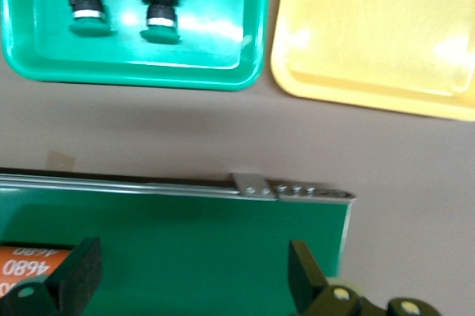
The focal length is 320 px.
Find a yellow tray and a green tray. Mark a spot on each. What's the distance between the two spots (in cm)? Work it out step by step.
Yellow tray: pixel (378, 26), depth ≈ 34.5 cm
Green tray: pixel (223, 8), depth ≈ 33.1 cm
Offset in the image plane ≈ 17.0 cm
Depth offset = 34.5 - 33.1 = 1.4 cm
Distance = √(offset in the image plane² + depth offset²) = √(17.0² + 1.4²) = 17.1 cm
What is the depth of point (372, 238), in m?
0.397
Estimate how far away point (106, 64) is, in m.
0.329
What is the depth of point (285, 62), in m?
0.319
